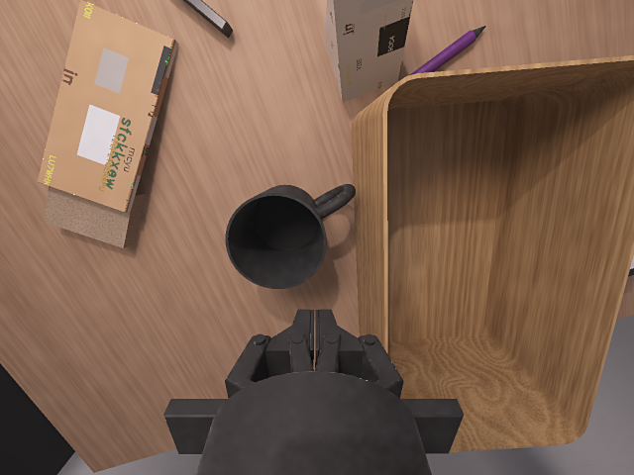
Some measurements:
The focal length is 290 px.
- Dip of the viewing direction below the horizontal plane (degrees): 73 degrees
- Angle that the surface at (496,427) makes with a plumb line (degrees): 0 degrees
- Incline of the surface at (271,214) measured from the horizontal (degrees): 0 degrees
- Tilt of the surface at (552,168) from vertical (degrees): 0 degrees
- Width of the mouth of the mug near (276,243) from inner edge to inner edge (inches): 3 in
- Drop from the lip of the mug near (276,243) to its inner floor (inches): 3 in
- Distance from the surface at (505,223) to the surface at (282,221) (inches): 9 in
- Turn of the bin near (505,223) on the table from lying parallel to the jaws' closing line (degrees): 85 degrees
